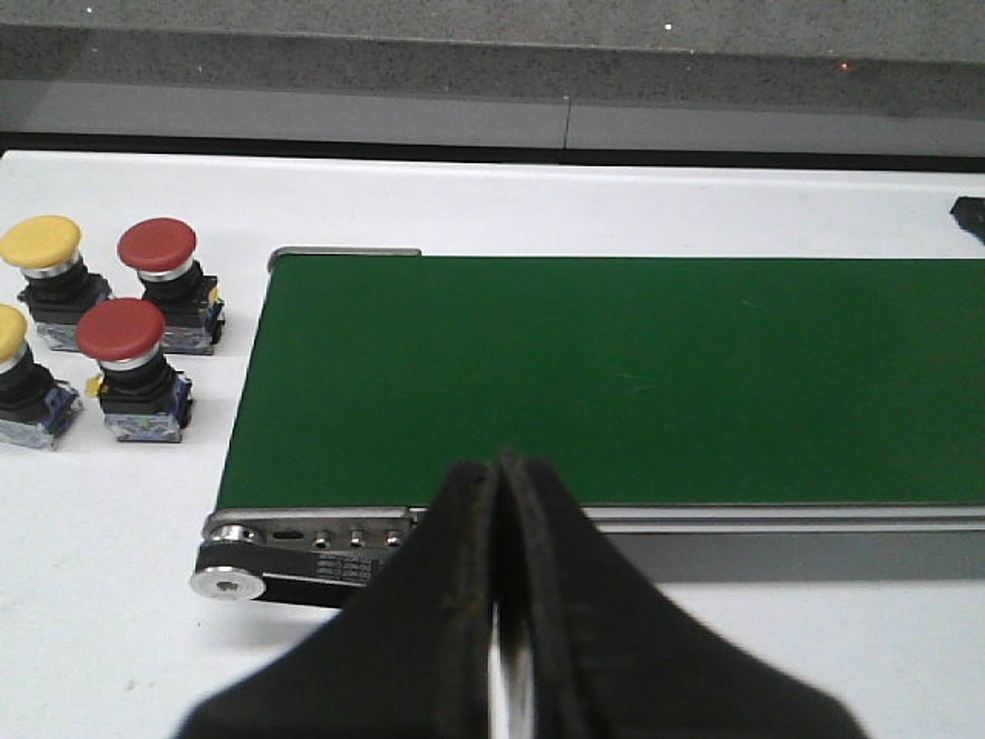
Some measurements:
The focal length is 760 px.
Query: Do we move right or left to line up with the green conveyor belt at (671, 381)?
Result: right
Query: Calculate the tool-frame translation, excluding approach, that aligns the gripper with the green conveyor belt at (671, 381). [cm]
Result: 8.7 centimetres to the right, then 7.2 centimetres down
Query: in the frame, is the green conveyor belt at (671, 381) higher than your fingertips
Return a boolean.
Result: true
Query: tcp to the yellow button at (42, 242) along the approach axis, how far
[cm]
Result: 28.6 centimetres
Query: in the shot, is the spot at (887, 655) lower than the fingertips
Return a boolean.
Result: true
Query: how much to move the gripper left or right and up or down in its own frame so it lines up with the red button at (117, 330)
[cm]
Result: 16.9 centimetres to the left, then 4.8 centimetres down
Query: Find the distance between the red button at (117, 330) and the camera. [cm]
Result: 35.1 centimetres
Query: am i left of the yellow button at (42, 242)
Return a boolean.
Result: false
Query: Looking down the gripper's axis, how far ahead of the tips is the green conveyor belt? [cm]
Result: 22.8 centimetres
